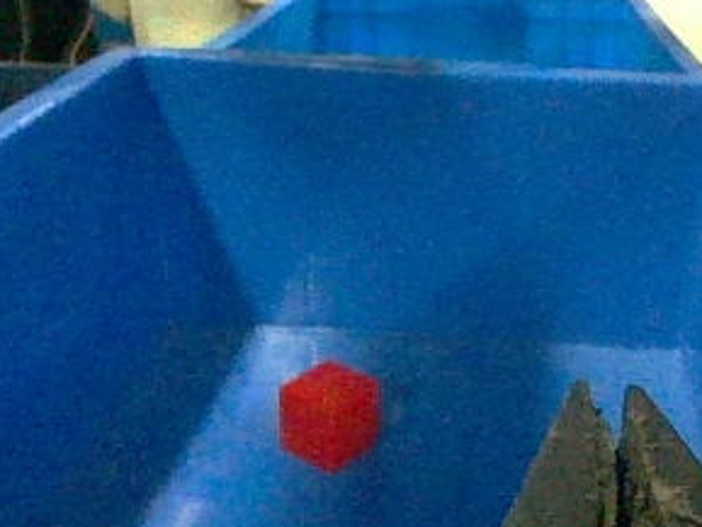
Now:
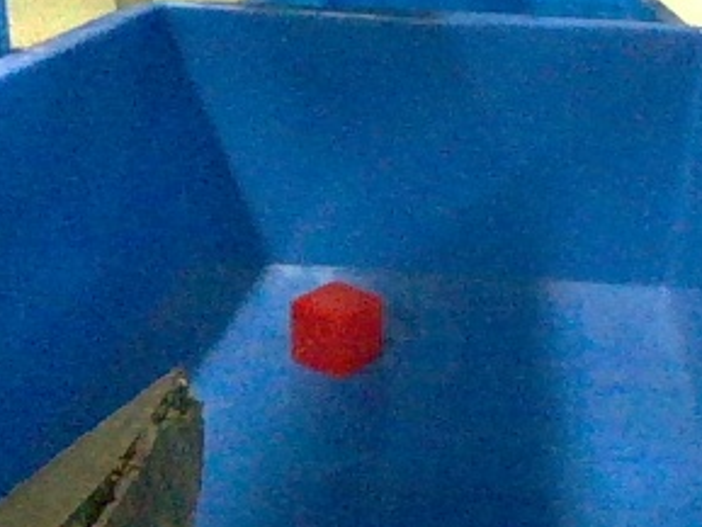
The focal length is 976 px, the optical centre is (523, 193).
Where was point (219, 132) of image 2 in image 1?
[203, 188]
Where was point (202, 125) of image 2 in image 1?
[184, 181]
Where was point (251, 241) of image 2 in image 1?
[235, 303]
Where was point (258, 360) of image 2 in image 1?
[245, 443]
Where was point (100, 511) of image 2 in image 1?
on the gripper
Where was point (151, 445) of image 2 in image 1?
on the gripper
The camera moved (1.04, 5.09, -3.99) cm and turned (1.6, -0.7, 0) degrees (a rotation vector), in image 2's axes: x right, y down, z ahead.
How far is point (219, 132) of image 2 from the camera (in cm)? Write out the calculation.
In image 1: (203, 188)
Lens distortion: small
Without the rotation = (203, 188) rotated by (-1.6, 0.7, 0) degrees = (216, 215)
Disparity in y = 215 - 132 = 83 px
Pixels from centre = 215 - 193 = 22 px
Depth = (focal length * move down - pixels from centre * move ahead) / disparity = (976 * 5.09 - 22 * (-3.99)) / 83 = (4967.84 - (-87.78)) / 83 = 5055.62 / 83 = 60.9 cm
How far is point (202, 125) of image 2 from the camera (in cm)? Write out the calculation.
In image 1: (184, 181)
Lens distortion: small
Without the rotation = (184, 181) rotated by (-1.6, 0.7, 0) degrees = (197, 208)
Disparity in y = 208 - 125 = 83 px
Pixels from centre = 208 - 193 = 15 px
Depth = (focal length * move down - pixels from centre * move ahead) / disparity = (976 * 5.09 - 15 * (-3.99)) / 83 = (4967.84 - (-59.85)) / 83 = 5027.69 / 83 = 60.6 cm
